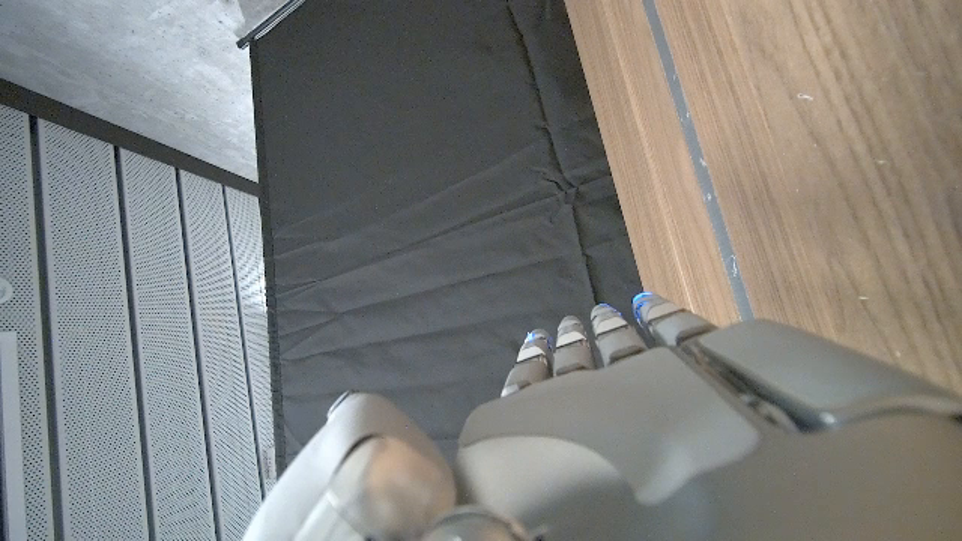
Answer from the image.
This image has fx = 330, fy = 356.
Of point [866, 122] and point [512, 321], point [512, 321] is higher.
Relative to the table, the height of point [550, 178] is 0.086 metres.
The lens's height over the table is 0.118 metres.
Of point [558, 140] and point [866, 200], point [558, 140] is higher.
